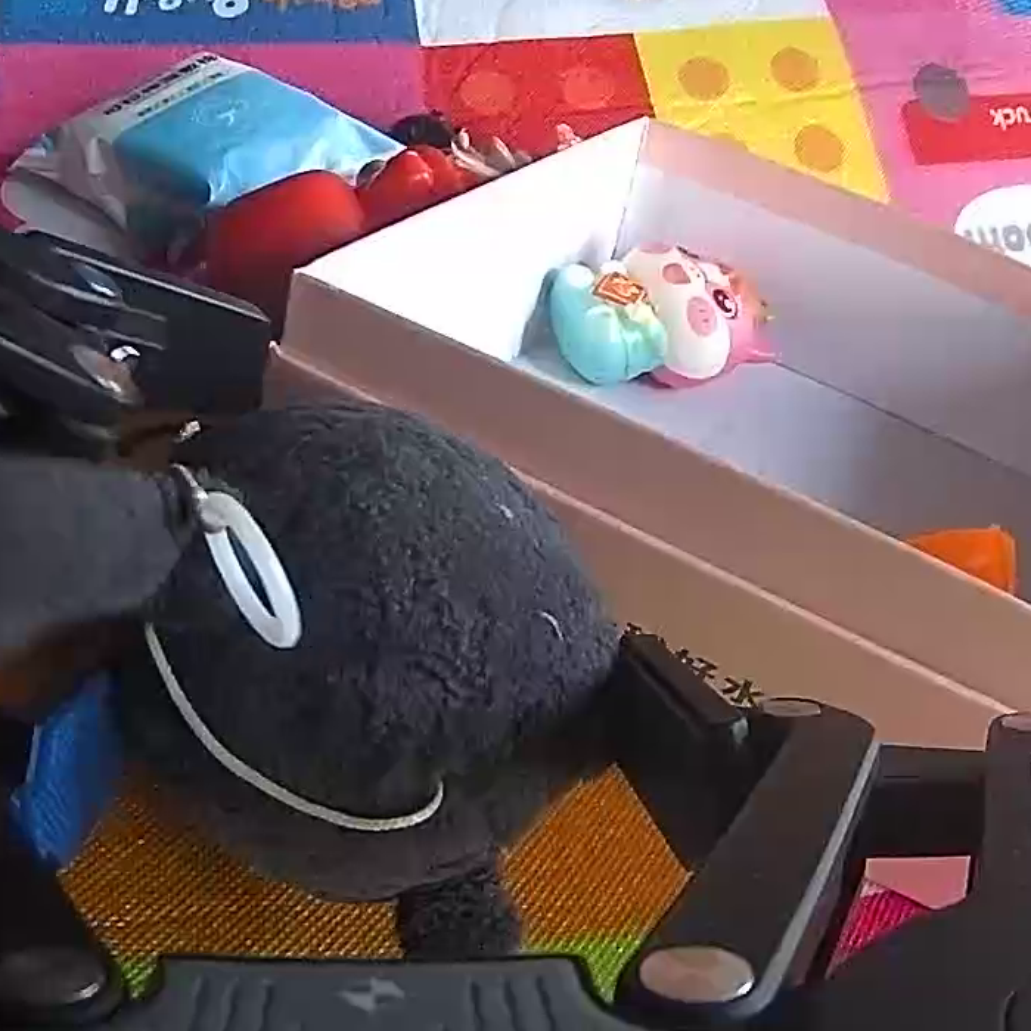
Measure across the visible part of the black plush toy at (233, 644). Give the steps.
Real span ~ 4.8 cm
Opposite edges: (164, 785), (351, 409)
Span in pixels = sqrt((351 - 164)**2 + (785 - 409)**2) = 420 px
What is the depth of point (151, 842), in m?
0.170
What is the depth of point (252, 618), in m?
0.113
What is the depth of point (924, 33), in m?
0.453
